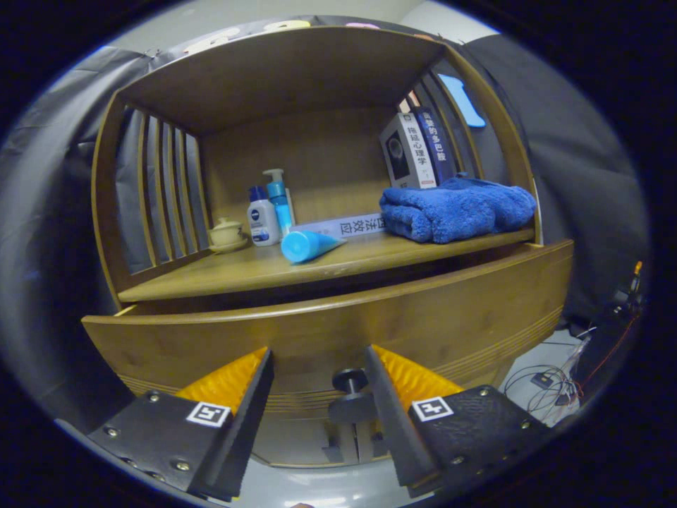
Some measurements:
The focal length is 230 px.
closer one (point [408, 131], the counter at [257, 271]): The counter at [257, 271]
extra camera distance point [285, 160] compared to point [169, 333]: 37.6 cm
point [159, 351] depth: 12.5 cm
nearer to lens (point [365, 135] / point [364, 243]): Point [364, 243]
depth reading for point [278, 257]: 28.6 cm
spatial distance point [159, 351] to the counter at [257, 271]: 12.9 cm
